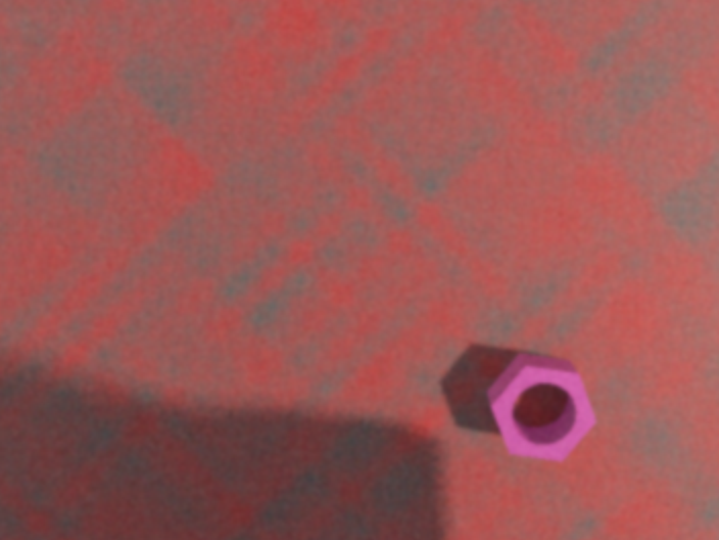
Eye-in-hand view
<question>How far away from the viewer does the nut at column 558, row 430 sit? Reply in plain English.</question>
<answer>The picture puts the nut at column 558, row 430 at a depth of 4.0 in.</answer>
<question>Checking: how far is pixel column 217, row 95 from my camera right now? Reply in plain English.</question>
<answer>From where the picture was taken, pixel column 217, row 95 is about 3.9 in away.</answer>
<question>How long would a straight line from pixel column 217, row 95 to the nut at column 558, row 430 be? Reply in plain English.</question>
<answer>The direct distance between pixel column 217, row 95 and the nut at column 558, row 430 works out to 2.0 in.</answer>
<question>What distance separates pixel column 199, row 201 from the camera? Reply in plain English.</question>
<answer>The z-distance from the camera to pixel column 199, row 201 is 4.0 in.</answer>
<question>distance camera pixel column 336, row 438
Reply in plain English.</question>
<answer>From where the picture was taken, pixel column 336, row 438 is about 4.2 in away.</answer>
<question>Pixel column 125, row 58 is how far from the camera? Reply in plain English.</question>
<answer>From where the picture was taken, pixel column 125, row 58 is about 3.9 in away.</answer>
